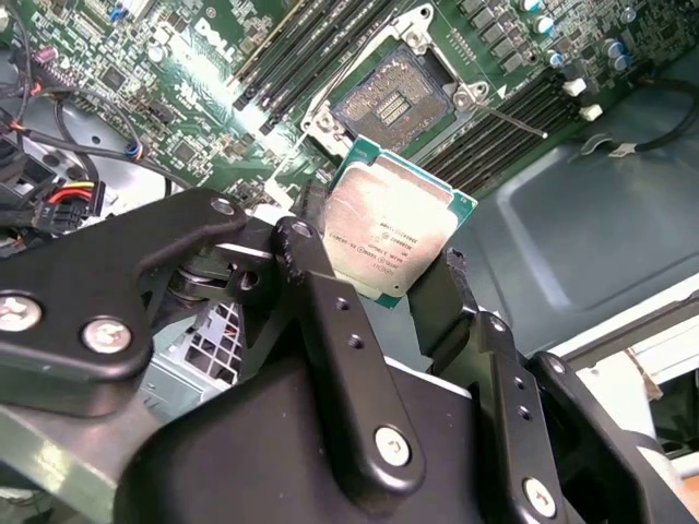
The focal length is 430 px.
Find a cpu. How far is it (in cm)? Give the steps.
Pixel: (395, 224)
Edges: (328, 194), (436, 257)
Span in pixels = √((436 - 328)² + (257 - 194)²) = 125 px
Physical span ≈ 4.3 cm
Distance from the camera = focal length × physical span / span in pixels = 430 × 4.3 / 125 = 14.8 cm
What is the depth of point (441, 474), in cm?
7.2
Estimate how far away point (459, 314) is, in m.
0.128
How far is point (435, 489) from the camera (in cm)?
6.8
